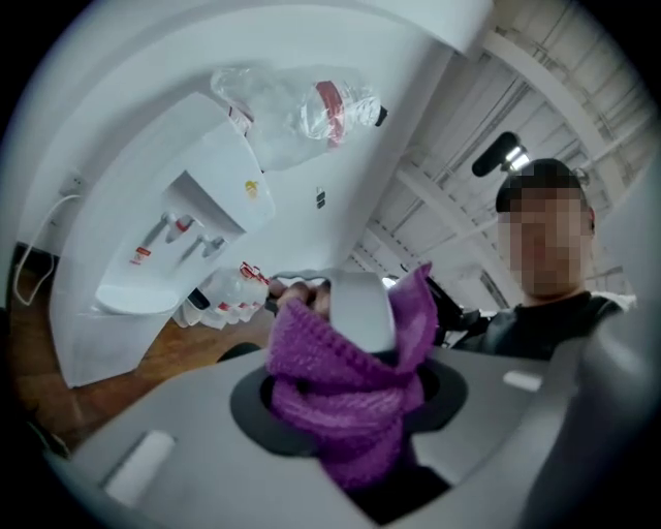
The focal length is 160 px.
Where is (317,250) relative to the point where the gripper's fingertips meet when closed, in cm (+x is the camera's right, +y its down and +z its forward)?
(-29.4, -23.7, 229.3)

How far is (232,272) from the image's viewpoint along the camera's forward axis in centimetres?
96.0

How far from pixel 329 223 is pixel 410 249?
229.1 centimetres

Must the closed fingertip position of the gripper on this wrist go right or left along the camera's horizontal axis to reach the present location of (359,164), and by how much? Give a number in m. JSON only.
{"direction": "right", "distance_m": 0.225}

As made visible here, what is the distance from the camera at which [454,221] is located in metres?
1.778

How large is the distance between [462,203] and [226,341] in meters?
3.026

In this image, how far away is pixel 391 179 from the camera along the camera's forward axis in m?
2.368

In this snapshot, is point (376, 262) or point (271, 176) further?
point (376, 262)

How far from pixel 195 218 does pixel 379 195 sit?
107.82 inches

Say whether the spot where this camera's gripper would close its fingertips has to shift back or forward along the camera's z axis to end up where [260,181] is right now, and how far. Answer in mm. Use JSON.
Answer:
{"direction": "forward", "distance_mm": 166}

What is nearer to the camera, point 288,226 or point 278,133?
point 278,133

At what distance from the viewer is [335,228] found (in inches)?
88.03

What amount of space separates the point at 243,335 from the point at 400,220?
3.155 m

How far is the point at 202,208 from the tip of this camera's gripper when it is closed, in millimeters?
336

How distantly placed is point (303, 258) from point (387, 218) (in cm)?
209.9

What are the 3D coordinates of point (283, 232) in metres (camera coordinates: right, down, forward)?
(-0.462, -0.259, 1.318)

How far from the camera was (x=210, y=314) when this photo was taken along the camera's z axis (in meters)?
0.827

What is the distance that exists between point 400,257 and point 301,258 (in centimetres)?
238.3

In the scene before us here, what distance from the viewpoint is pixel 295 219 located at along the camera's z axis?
1314mm

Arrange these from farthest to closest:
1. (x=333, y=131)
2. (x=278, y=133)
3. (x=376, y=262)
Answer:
(x=376, y=262) → (x=333, y=131) → (x=278, y=133)

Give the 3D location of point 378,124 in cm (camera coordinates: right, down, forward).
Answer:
(14.8, -47.9, 42.4)

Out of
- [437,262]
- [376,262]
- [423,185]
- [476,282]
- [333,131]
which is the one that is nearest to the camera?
[333,131]

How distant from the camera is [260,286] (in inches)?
49.68

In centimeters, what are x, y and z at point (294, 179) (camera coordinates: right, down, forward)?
(-27.0, -54.6, 93.2)

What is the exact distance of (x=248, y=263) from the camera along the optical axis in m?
1.215

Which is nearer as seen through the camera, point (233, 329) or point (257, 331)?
point (233, 329)

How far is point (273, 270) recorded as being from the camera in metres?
1.688
